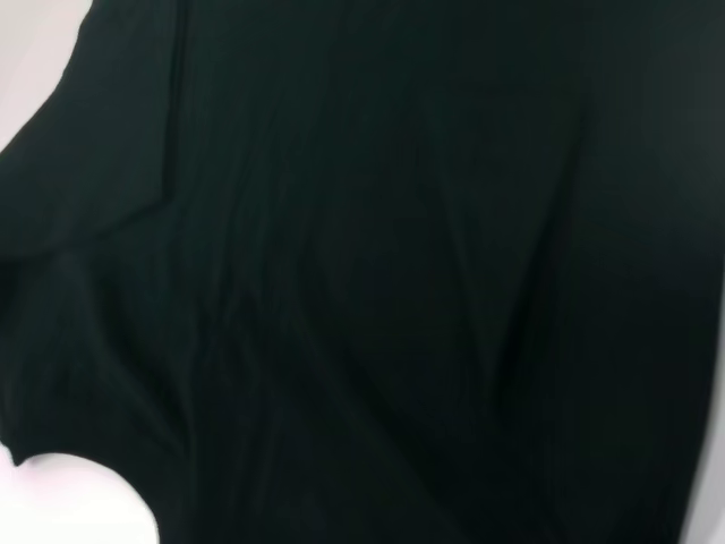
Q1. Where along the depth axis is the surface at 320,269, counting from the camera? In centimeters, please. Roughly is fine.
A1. 30

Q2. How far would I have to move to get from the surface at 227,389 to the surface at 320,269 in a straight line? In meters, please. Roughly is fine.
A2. 0.07

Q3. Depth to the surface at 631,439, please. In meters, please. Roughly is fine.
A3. 0.21

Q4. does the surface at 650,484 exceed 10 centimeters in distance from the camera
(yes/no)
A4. yes

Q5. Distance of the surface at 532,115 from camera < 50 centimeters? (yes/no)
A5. yes

